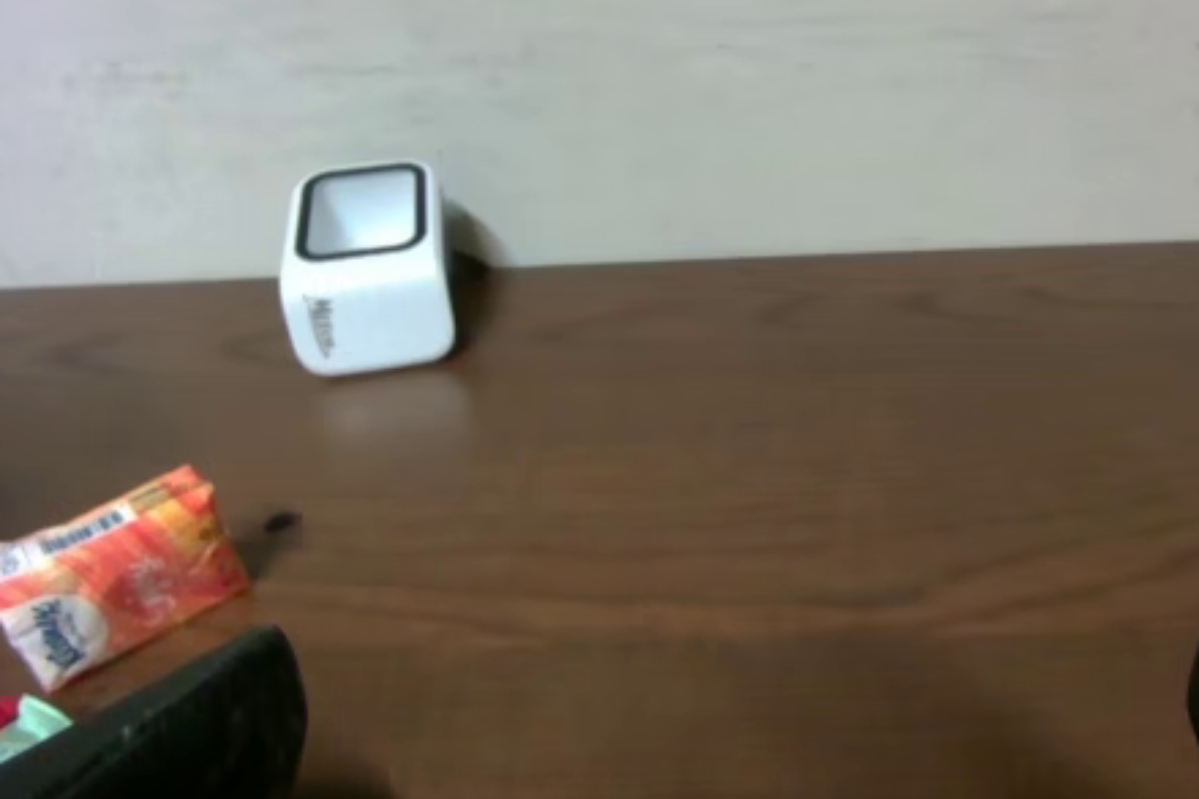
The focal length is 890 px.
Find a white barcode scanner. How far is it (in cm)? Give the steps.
Location: (366, 241)
Edge pixels: (281, 279), (449, 259)
Size in pixels = √((449 − 281)² + (279 − 259)²) = 169 px
Actual size ≈ 8.7 cm
Depth = focal length × actual size / size in pixels = 890 × 8.7 / 169 = 45.8 cm
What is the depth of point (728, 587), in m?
0.337
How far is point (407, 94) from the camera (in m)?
0.554
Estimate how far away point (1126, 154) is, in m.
0.556
